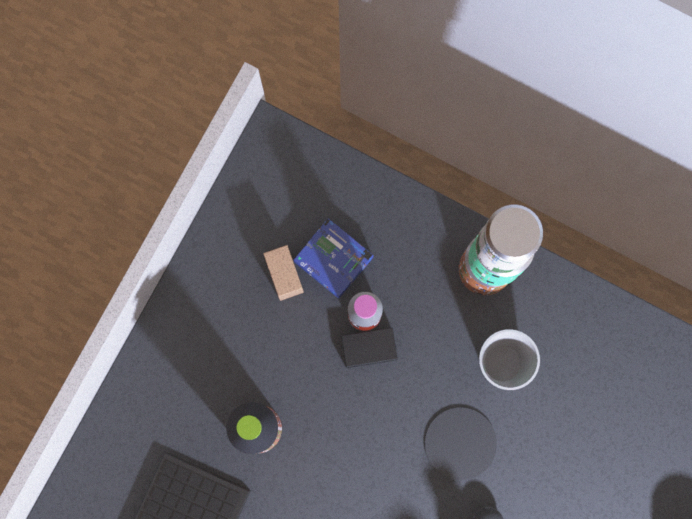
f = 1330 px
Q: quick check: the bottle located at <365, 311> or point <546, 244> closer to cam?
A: the bottle located at <365, 311>
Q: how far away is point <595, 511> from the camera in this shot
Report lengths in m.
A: roughly 1.82 m
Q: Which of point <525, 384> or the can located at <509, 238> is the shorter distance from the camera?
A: the can located at <509, 238>
